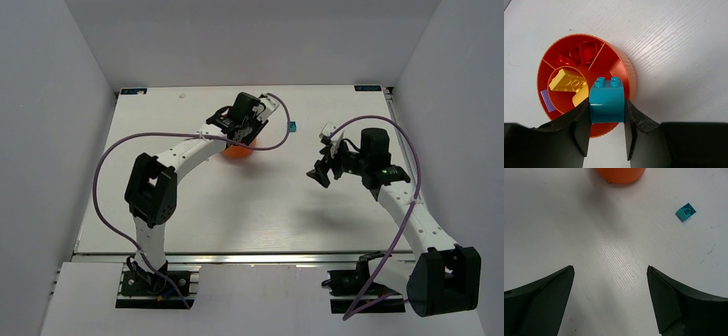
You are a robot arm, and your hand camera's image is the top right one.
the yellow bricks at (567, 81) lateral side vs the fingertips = left
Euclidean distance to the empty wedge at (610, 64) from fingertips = 9 cm
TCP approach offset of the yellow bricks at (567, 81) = 4 cm
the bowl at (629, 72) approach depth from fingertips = 4 cm
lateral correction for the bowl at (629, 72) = right
